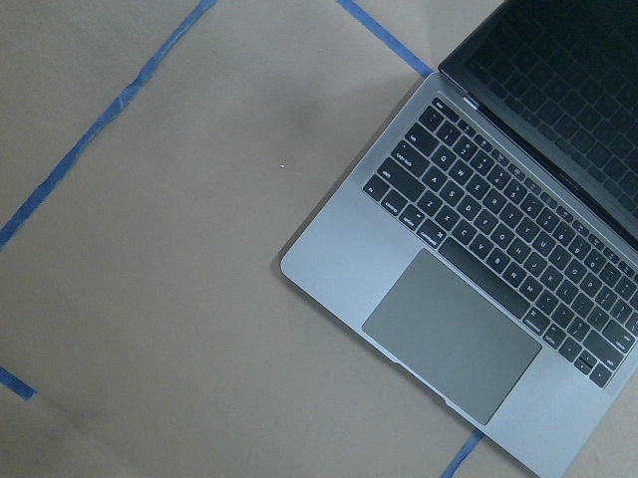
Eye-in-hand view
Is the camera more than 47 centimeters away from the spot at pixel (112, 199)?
No
